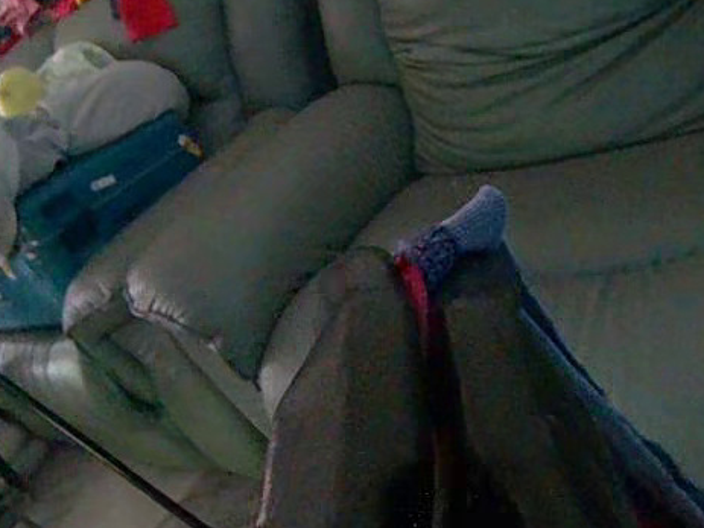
<question>Camera-wise, the spot at pixel [269, 484] or the blue box near [79, 186], which is closer?</question>
<answer>Closer: the spot at pixel [269, 484]</answer>
<question>What distance separates the spot at pixel [180, 198] from the blue box near [79, 186] (cm)?</question>
<answer>Just about 20.0cm.</answer>
<question>Estimate depth: the spot at pixel [128, 318]. Answer in cm.</question>
<answer>Close to 88.9cm.</answer>
<question>whats closer to the camera the spot at pixel [683, 31] or the spot at pixel [180, 198]</question>
<answer>The spot at pixel [683, 31], by the look of it.</answer>
<question>How far does the camera sit from the spot at pixel [469, 265] (cm)?</question>
<answer>9.1cm or so.</answer>
